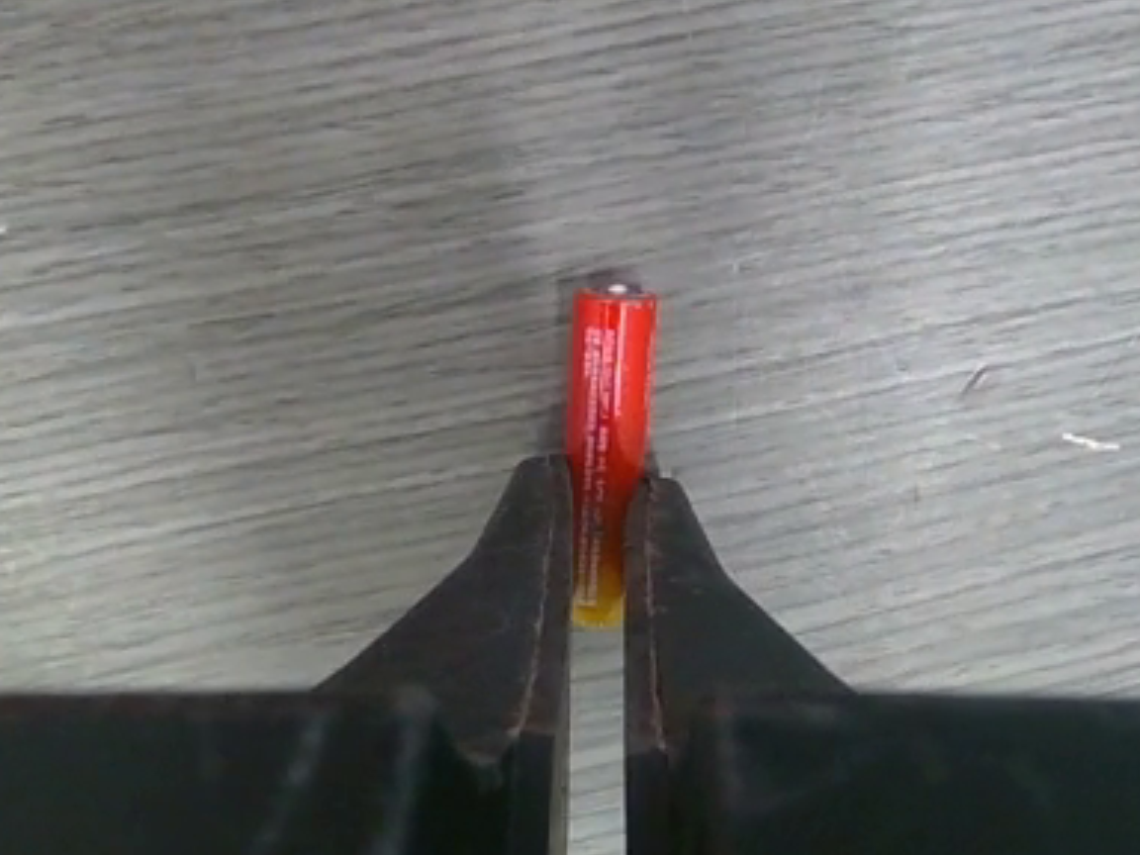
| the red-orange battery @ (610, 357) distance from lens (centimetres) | 14 |
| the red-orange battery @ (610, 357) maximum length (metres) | 0.04 |
